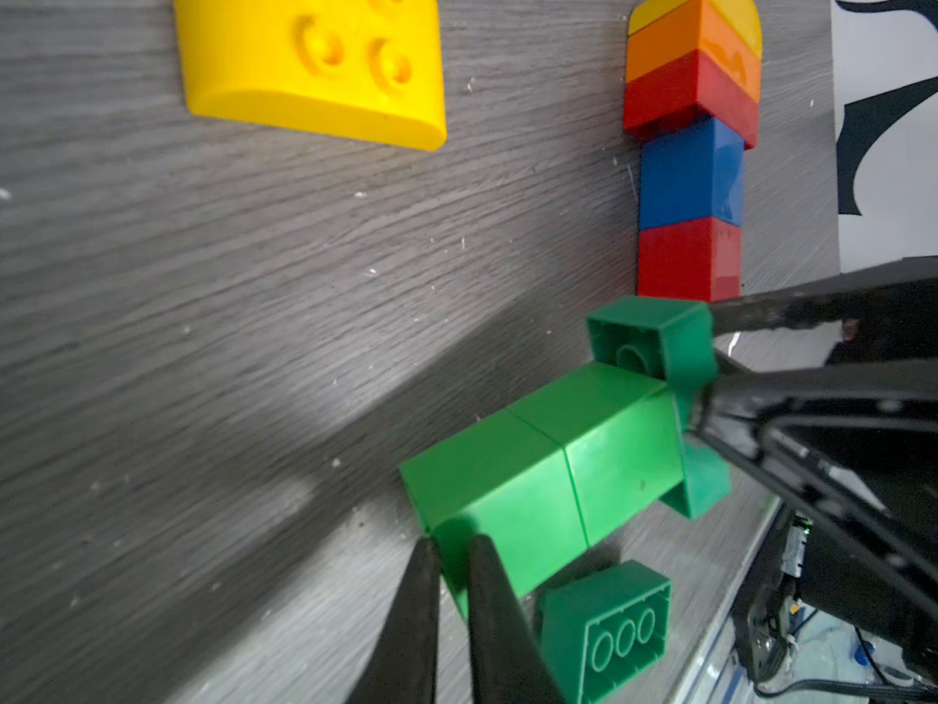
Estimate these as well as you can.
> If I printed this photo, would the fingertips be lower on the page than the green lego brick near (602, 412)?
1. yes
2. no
1
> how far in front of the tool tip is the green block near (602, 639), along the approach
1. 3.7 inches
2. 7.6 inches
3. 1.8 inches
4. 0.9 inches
4
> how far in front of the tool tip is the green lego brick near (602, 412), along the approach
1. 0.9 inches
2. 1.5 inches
1
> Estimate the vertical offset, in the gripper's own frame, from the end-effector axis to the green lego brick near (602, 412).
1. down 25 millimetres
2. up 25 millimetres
2
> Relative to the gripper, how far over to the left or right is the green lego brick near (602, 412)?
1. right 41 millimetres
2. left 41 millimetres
1
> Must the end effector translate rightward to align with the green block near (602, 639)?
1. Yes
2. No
1
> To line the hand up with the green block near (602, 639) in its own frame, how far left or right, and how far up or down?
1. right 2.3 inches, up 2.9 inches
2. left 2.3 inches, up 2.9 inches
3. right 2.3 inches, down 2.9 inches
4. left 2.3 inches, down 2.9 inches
3
